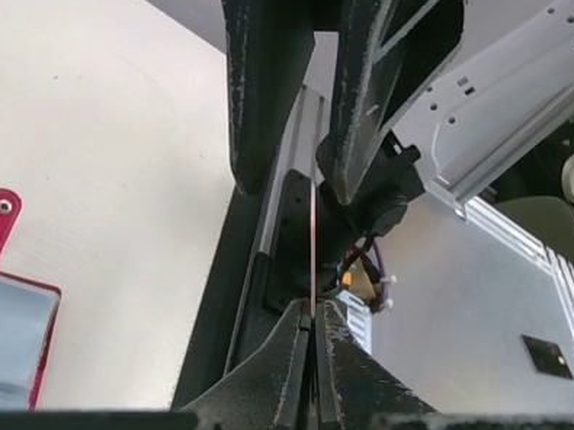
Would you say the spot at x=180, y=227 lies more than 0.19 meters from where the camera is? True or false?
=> true
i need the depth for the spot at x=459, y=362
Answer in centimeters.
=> It's about 58.7 centimeters away.
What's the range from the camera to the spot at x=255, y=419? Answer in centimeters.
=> 7.3 centimeters, roughly.
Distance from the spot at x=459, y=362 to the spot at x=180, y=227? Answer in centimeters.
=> Straight line: 32.6 centimeters.
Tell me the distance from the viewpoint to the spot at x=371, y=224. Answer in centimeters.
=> 45.4 centimeters or so.
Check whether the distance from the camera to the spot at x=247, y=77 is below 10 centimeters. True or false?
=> false
